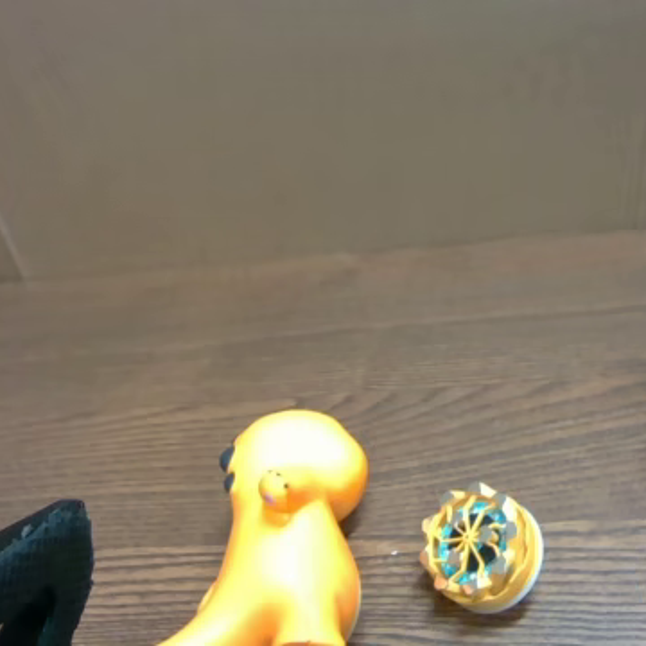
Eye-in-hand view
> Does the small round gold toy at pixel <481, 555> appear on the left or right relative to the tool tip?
Right.
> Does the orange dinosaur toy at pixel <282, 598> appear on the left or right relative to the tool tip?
Left.
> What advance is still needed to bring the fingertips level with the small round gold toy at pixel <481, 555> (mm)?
Around 107 millimeters.
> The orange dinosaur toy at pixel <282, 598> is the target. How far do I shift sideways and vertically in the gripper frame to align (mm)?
Left by 33 millimeters, then down by 103 millimeters.
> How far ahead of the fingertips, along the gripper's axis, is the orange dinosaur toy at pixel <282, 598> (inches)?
Around 2.7 inches.
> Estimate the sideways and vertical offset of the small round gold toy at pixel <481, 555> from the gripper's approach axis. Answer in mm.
Right by 44 millimeters, then down by 123 millimeters.
